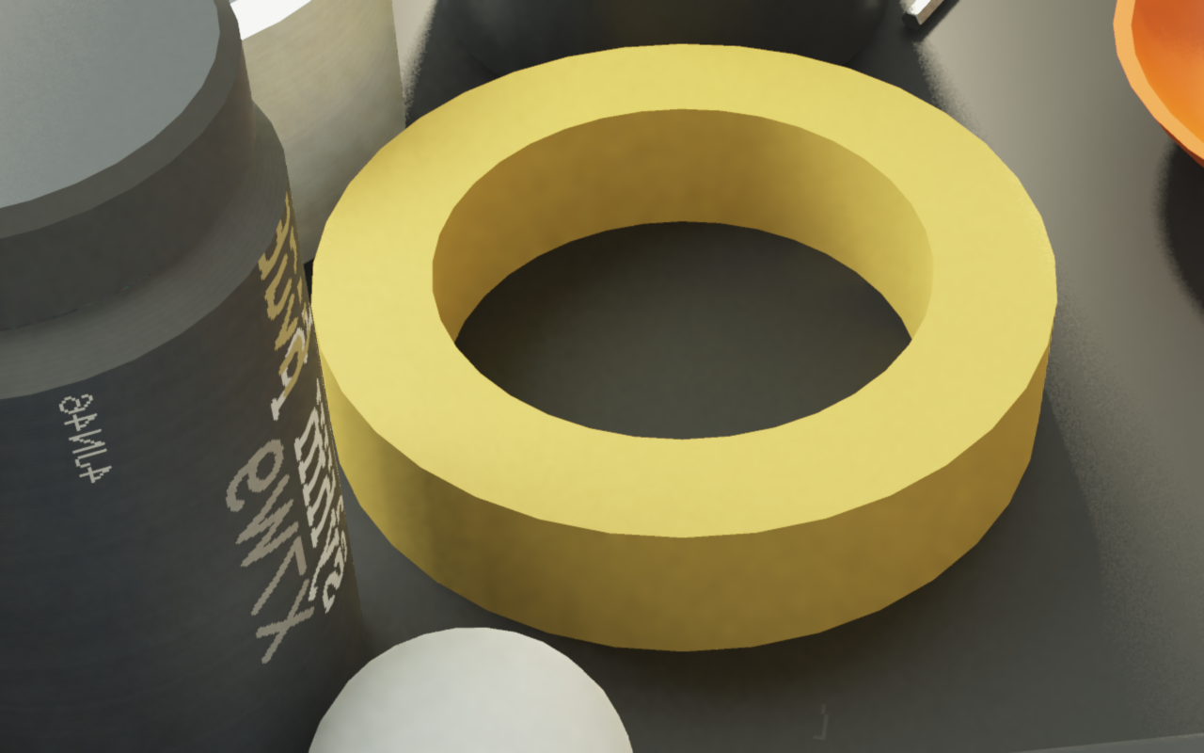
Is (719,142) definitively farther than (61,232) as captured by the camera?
Yes

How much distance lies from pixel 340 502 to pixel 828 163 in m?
0.115

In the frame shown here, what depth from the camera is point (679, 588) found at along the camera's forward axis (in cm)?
29.4

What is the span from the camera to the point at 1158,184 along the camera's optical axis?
1.229 ft

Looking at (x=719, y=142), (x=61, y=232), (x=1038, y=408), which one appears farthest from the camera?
(x=719, y=142)

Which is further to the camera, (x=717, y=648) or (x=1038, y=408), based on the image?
(x=1038, y=408)

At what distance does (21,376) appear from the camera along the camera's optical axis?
8.50 inches

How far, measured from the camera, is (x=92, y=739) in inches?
10.01

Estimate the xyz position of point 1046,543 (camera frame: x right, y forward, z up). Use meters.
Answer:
(0.065, 0.316, -0.024)

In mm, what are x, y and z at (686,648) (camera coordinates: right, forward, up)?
(12, 303, -38)

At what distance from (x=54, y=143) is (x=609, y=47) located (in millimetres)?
184

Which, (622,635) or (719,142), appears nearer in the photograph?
(622,635)

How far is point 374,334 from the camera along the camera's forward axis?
1.042 ft

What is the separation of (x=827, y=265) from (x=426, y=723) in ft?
0.465

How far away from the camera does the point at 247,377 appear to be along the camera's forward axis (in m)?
0.235

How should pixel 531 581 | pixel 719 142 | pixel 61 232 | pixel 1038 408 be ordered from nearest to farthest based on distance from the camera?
pixel 61 232 → pixel 531 581 → pixel 1038 408 → pixel 719 142

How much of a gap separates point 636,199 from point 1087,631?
0.111 m

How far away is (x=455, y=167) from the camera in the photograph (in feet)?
1.134

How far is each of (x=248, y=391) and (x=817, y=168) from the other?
0.143 m

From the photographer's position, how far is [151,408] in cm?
22.5

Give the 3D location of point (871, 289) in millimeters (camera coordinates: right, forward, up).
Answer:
(45, 357, 14)

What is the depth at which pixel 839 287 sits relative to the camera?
0.358 metres
